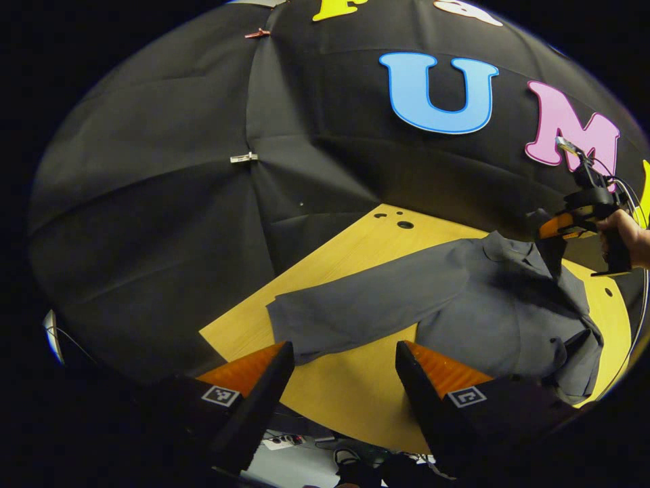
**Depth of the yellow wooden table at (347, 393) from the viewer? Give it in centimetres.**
Around 21.3 centimetres.

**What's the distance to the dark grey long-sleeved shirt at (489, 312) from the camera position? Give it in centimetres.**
Around 29.1 centimetres.

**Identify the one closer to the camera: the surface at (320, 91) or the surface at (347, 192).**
The surface at (320, 91).

